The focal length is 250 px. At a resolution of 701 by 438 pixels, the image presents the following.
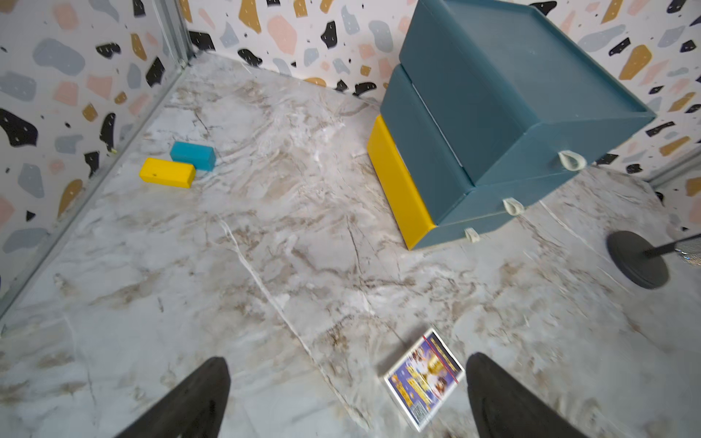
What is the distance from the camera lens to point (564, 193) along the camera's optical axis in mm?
533

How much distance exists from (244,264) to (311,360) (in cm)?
13.7

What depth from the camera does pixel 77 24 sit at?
1.040 feet

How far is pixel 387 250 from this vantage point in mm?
369

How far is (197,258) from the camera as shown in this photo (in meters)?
0.30

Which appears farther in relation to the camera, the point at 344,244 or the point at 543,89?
the point at 344,244

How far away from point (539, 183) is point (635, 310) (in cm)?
35.9

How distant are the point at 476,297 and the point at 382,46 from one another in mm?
452

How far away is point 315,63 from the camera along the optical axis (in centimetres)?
50.6

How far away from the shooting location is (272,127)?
1.412ft

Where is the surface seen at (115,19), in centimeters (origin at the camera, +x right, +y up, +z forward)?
(-34.4, 28.9, 36.4)

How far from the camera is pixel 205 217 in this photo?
1.077ft

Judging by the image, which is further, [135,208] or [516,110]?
[135,208]

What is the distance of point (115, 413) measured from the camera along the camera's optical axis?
0.739 ft

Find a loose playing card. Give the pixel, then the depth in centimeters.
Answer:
[423,377], 28.1 centimeters

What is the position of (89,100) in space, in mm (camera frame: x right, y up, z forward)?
(-366, 168, 348)

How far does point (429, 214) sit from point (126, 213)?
383 mm

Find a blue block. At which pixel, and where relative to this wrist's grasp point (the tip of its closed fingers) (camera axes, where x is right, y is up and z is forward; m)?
(193, 155), offset (-0.213, 0.142, 0.244)

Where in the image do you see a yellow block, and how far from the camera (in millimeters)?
(167, 173), 330 millimeters

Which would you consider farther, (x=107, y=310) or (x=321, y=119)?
(x=321, y=119)
